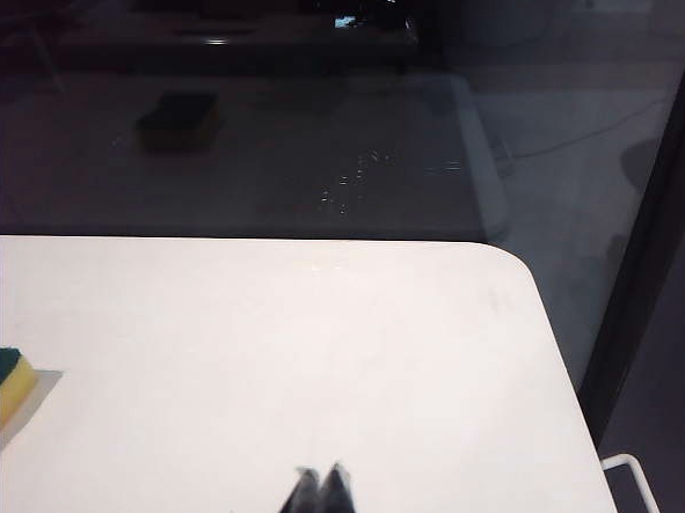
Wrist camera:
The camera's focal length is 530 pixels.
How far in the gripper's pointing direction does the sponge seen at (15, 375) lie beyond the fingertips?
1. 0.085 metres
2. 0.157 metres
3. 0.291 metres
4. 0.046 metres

2

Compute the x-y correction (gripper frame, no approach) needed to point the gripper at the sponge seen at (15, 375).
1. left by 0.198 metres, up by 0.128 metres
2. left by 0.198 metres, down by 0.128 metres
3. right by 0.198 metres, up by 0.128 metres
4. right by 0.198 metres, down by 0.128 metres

2

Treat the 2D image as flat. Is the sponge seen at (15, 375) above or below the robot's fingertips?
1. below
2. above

2

